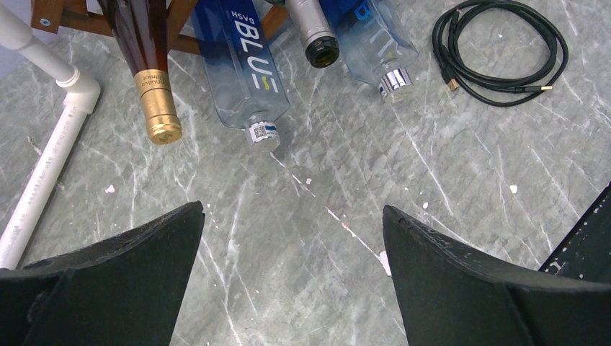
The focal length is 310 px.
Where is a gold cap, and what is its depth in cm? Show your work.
Location: (151, 79)
Edge pixels: (148, 69), (167, 142)
Size in pixels = √((167 - 148)² + (142 - 69)²) = 75 px
Actual size ≈ 6.7 cm
Distance = focal length × actual size / size in pixels = 310 × 6.7 / 75 = 27.7 cm
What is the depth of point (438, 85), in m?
0.411
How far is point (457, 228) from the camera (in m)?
0.359
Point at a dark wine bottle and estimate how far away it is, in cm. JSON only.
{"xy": [136, 17], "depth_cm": 28.6}
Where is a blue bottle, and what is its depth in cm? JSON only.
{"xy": [251, 102], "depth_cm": 31.0}
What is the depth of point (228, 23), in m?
0.337
